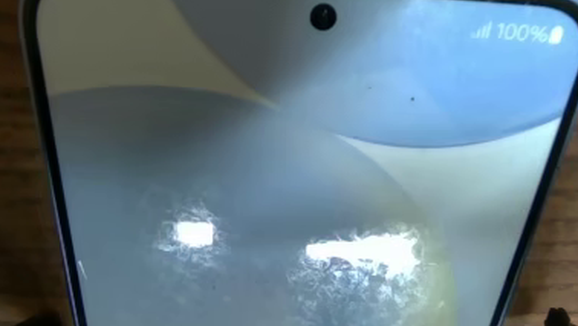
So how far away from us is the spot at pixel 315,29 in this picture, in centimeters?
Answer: About 7.2cm
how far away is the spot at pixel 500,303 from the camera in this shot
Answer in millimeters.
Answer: About 96mm
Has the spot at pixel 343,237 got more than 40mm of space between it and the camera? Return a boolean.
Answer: True
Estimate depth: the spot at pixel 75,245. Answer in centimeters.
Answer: About 8.9cm
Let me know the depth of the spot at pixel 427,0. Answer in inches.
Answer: About 2.7in
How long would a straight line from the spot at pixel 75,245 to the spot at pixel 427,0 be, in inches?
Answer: About 2.8in
